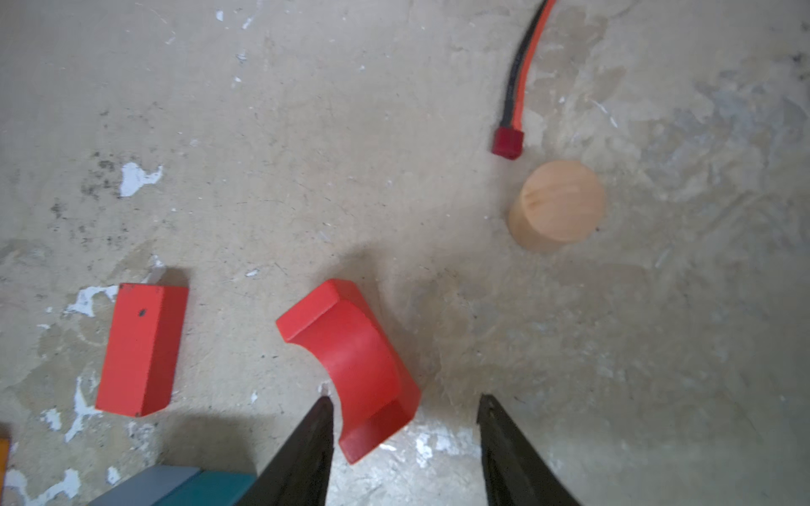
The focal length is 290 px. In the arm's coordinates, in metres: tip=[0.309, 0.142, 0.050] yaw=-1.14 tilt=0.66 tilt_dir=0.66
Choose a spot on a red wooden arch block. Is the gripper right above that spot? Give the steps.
Red wooden arch block: at (355, 363)
Going straight down, the gripper lands at: (411, 393)
Gap right in the image ≈ -0.025 m
Gap up in the image ≈ 0.009 m
Image right, in the arm's axes = (cos(yaw), sin(yaw)) = (cos(-1.14), sin(-1.14)) = (0.418, -0.909)
Image up, in the arm's axes = (-sin(yaw), cos(yaw)) = (0.909, 0.418)
Move = gap right × image right + gap up × image up = -0.025 × (0.418, -0.909) + 0.009 × (0.909, 0.418) = (-0.002, 0.026) m
Goal = tip + move = (0.309, 0.142) + (-0.002, 0.026) = (0.307, 0.168) m
Length of the move = √((-0.002)² + 0.026²) = 0.026 m
Lined up (within 0.02 m)? 0.026 ≥ 0.02, so no
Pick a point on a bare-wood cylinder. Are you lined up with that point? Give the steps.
Bare-wood cylinder: at (557, 205)
Going straight down, the gripper lands at: (411, 393)
Gap right in the image ≈ 0.058 m
Gap up in the image ≈ 0.067 m
Image right, in the arm's axes = (cos(yaw), sin(yaw)) = (cos(-1.14), sin(-1.14)) = (0.418, -0.909)
Image up, in the arm's axes = (-sin(yaw), cos(yaw)) = (0.909, 0.418)
Move = gap right × image right + gap up × image up = 0.058 × (0.418, -0.909) + 0.067 × (0.909, 0.418) = (0.085, -0.025) m
Goal = tip + move = (0.309, 0.142) + (0.085, -0.025) = (0.394, 0.117) m
Length of the move = √(0.085² + (-0.025)²) = 0.089 m
Lined up (within 0.02 m)? 0.089 ≥ 0.02, so no
